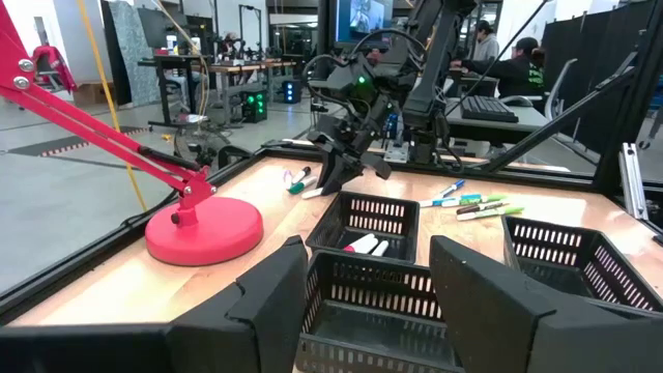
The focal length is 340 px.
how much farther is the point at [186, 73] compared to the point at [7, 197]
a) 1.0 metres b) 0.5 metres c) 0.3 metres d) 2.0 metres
a
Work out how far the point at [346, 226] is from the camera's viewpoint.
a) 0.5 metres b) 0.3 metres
a
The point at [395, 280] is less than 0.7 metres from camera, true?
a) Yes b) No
a
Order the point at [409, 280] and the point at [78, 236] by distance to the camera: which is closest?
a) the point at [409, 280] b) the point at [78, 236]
a
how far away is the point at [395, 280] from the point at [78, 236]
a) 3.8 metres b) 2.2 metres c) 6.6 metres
b
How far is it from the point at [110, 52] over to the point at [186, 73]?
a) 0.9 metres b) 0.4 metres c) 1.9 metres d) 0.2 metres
a
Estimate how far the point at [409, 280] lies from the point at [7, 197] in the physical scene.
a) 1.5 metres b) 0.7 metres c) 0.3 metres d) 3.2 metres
d
